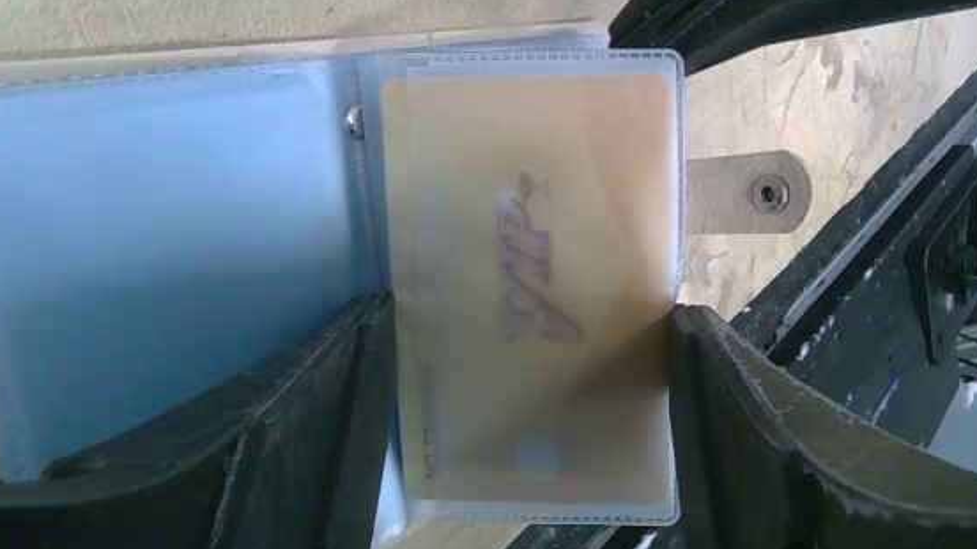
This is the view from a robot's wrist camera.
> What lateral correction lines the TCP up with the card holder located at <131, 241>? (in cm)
left 6.2
